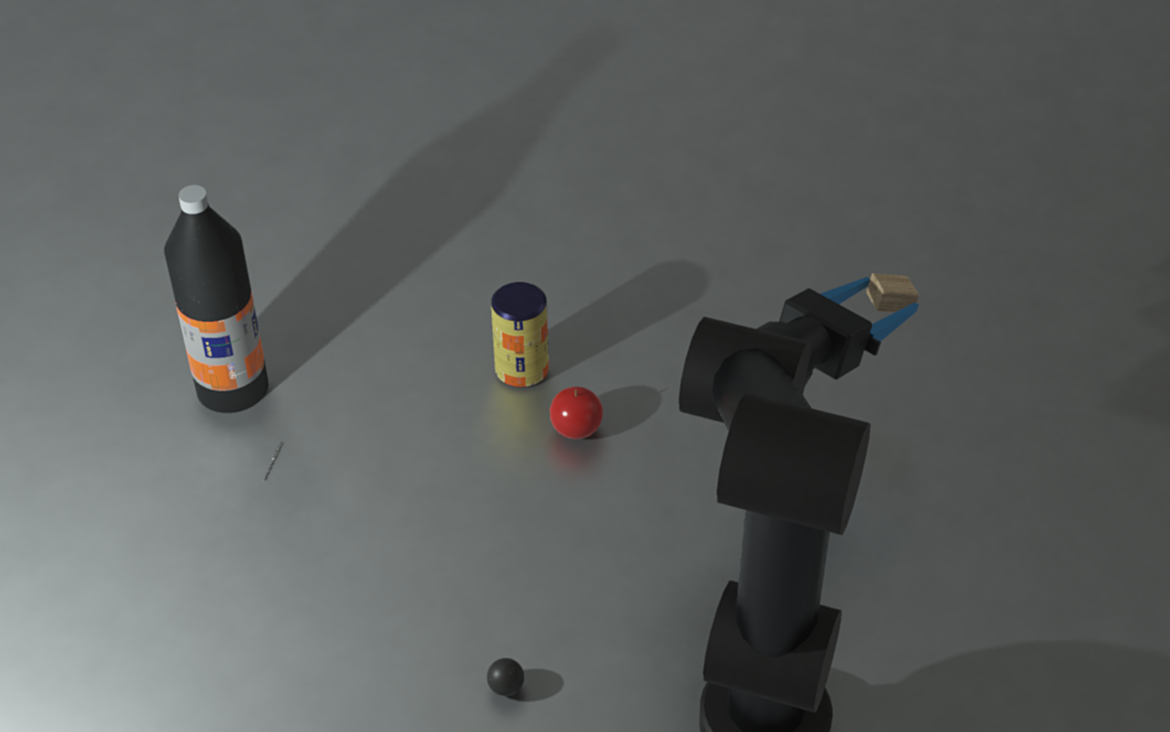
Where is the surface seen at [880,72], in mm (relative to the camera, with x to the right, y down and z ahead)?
(425, -421, 2755)

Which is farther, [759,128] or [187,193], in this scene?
[759,128]

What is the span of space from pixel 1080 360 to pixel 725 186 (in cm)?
53.4

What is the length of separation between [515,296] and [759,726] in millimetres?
615

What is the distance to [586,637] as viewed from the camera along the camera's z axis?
2.079m

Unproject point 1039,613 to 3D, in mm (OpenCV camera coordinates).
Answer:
(497, 270, 2095)

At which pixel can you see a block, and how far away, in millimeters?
(891, 292), 2192 millimeters

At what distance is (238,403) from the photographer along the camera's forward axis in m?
2.302

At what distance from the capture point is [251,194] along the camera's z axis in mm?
2585

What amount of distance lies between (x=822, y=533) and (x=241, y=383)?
83.9 cm

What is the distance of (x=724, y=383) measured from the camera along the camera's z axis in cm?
190.2

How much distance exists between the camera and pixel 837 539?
2.168 metres

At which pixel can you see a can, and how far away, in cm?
[520,334], 226.3 cm

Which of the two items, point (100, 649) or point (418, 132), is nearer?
point (100, 649)

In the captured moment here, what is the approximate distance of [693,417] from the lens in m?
2.298

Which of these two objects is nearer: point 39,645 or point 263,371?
point 39,645

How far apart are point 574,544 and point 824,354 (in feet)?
1.180

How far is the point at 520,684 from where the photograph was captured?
2011 mm

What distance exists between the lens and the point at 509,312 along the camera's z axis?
7.386 feet
